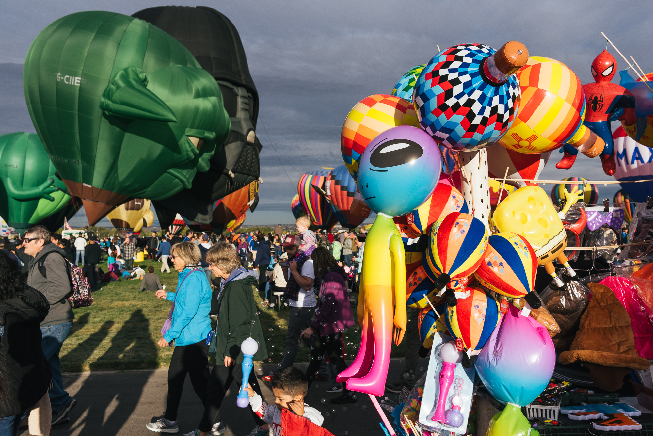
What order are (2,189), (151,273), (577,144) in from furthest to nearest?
1. (2,189)
2. (151,273)
3. (577,144)

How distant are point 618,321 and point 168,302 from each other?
946 cm

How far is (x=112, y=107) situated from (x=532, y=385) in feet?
38.0

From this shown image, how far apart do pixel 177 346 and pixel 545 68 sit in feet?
11.6

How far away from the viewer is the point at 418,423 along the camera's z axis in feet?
8.59

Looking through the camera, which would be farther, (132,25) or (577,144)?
(132,25)

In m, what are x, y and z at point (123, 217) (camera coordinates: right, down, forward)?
(-13.84, -0.04, 29.72)

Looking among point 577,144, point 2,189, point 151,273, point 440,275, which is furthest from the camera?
point 2,189

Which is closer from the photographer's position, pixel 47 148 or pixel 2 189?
pixel 47 148

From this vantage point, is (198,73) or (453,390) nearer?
(453,390)

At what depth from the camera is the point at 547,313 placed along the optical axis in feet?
9.02

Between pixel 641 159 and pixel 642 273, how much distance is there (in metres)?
4.09

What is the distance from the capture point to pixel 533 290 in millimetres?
2393

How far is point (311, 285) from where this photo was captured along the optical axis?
4820mm

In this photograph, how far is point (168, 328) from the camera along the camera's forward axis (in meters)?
4.01

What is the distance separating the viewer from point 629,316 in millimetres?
3180

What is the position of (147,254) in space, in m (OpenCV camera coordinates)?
(-10.10, 2.04, 24.61)

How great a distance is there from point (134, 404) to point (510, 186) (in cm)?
410

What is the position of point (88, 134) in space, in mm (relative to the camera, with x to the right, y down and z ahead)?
(-6302, -2220, 11547)

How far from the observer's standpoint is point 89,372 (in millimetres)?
5395

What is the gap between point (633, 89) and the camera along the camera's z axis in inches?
133

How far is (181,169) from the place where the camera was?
13.8 meters

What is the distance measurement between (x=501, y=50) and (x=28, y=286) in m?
3.25
